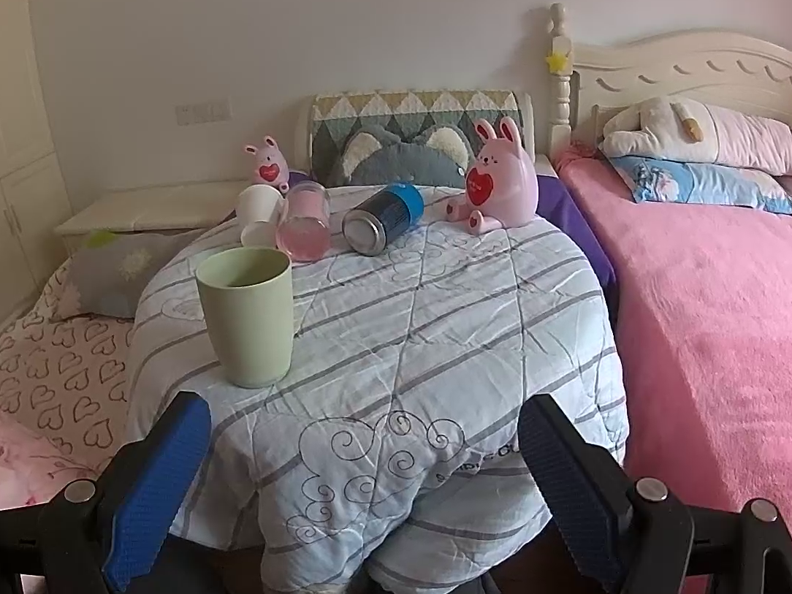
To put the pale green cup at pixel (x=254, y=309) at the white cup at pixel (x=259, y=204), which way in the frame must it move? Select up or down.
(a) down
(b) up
b
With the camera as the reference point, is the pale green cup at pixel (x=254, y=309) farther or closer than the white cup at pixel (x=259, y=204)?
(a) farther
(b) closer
b
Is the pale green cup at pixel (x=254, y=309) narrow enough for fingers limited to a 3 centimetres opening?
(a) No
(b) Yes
a
